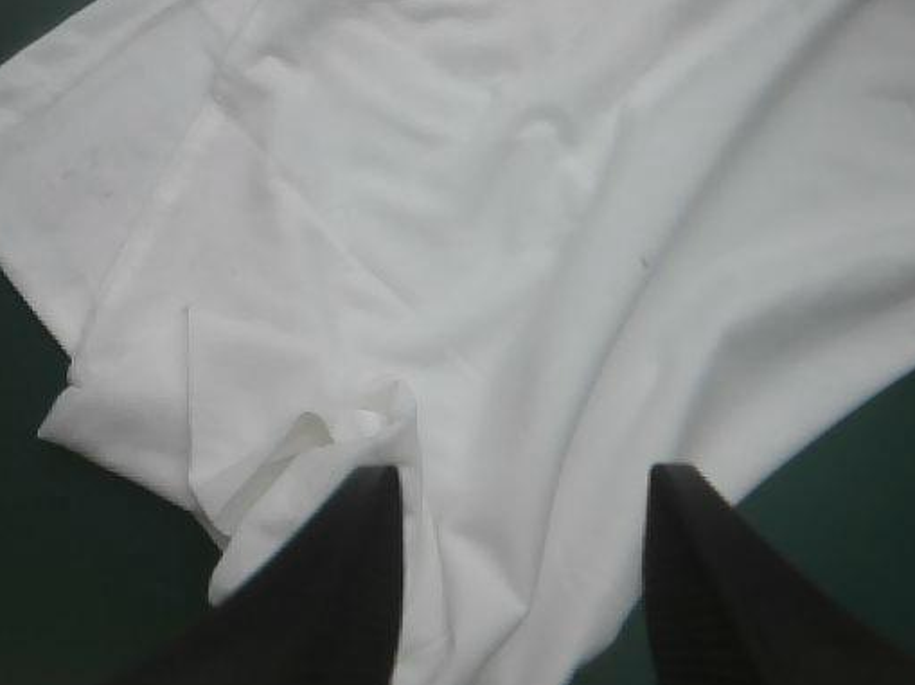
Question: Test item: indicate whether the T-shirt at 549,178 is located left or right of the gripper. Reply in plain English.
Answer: In the photo, the T-shirt at 549,178 is found to the right of the gripper.

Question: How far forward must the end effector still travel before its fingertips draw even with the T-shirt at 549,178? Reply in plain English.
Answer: The forward offset of the T-shirt at 549,178 from the gripper's fingertips along the tool axis is 272mm.

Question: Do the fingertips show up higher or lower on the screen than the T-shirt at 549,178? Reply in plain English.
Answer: In the photo, the fingertips appear lower than the T-shirt at 549,178.

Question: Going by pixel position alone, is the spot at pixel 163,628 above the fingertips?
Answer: No.

